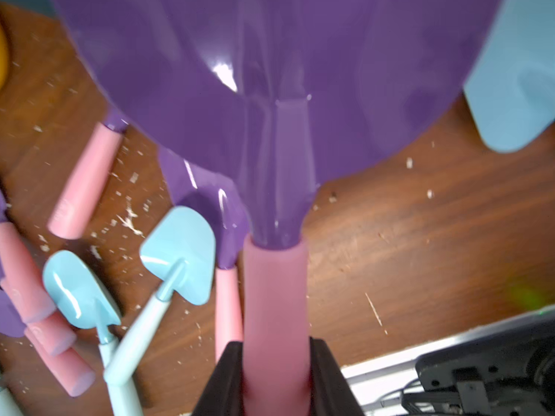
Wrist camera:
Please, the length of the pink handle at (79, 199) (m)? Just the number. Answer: 0.107
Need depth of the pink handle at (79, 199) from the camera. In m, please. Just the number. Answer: 0.224
